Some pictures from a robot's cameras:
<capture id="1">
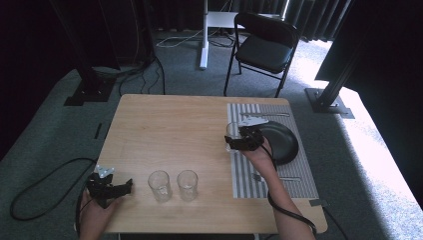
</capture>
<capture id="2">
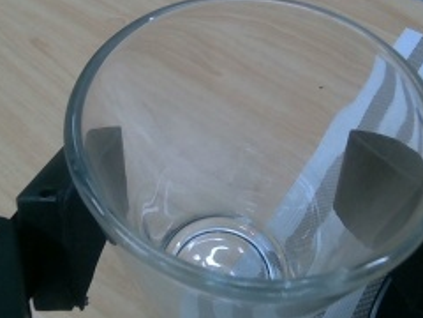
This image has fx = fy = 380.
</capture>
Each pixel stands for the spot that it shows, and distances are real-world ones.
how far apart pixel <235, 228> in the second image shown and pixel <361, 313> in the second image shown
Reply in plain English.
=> The distance is about 8.6 cm.
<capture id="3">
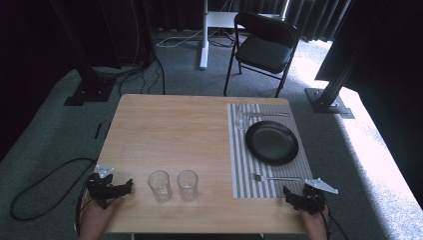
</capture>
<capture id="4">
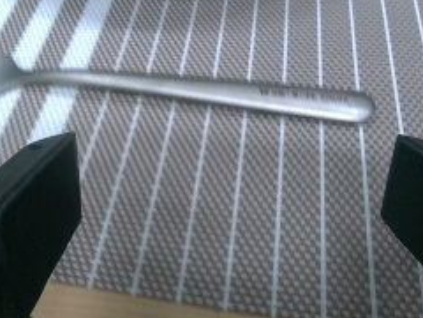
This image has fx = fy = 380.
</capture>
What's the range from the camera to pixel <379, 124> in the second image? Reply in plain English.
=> I'd say 9.0 cm.
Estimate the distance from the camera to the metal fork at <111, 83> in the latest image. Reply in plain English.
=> Somewhere near 13.6 cm.
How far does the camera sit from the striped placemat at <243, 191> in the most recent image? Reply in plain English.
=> Looks like 12.0 cm.
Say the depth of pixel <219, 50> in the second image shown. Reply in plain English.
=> I'd say 10.1 cm.
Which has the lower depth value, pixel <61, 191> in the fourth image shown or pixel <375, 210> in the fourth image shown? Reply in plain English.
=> Pretty sure it's pixel <61, 191> in the fourth image shown.
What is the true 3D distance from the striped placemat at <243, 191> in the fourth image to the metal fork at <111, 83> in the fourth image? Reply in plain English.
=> Best guess: 6.1 cm.
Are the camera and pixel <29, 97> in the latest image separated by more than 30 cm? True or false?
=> False.
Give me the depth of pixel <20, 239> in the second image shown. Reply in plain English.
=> 6.9 cm.
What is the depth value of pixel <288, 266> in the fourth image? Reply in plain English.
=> About 10.9 cm from the camera.
